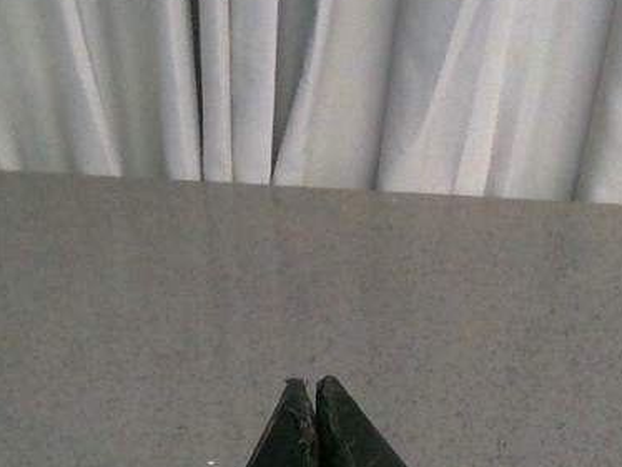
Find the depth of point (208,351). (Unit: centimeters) 44.7cm
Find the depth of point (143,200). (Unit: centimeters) 64.1cm
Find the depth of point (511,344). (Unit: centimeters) 45.6cm
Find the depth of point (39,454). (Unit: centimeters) 36.6cm
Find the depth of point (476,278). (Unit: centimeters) 52.4cm
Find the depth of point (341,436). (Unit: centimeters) 8.3cm
